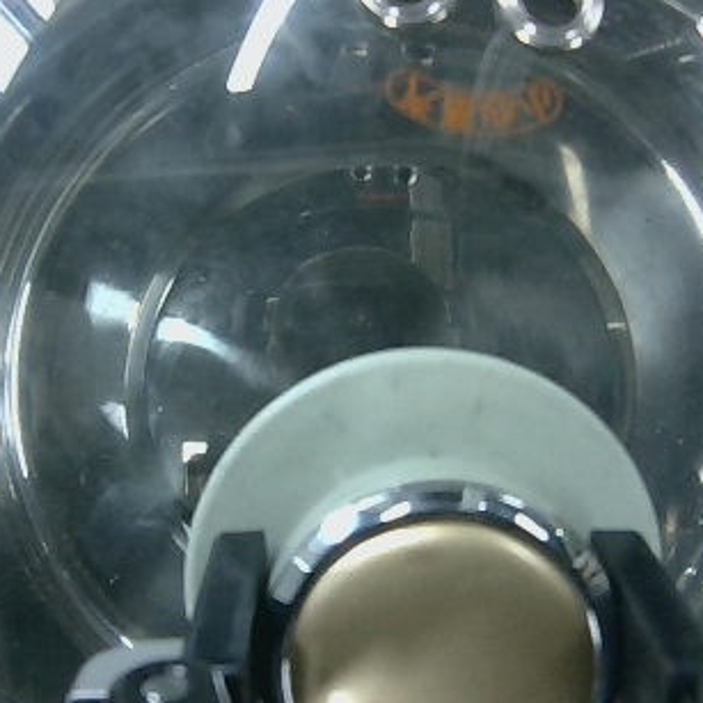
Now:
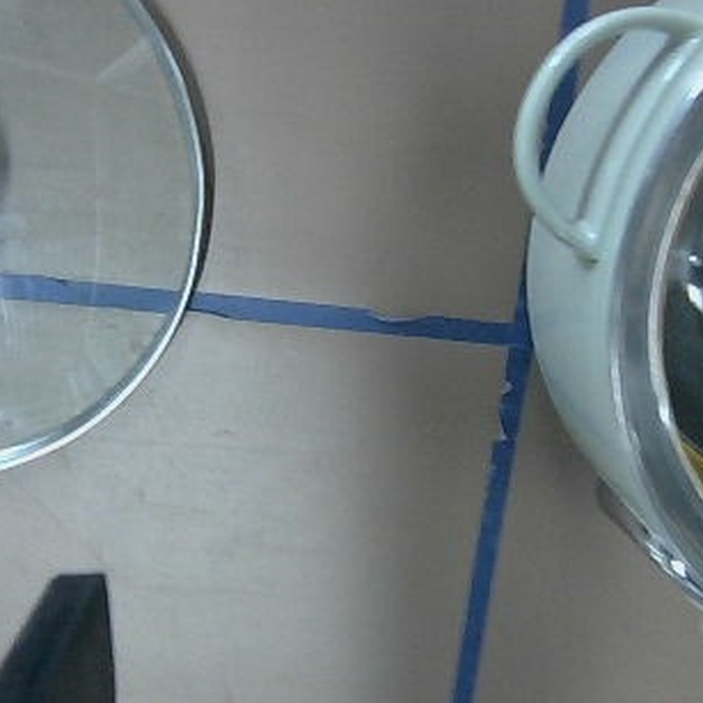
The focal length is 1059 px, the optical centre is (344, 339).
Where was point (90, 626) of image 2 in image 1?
on the gripper
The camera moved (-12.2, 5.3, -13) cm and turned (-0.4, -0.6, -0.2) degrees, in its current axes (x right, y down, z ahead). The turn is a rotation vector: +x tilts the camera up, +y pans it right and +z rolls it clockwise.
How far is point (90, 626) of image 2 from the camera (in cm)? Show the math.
Match in image 1: it moves with the camera, so can't triangulate
Estimated depth ≈ 13.3 cm
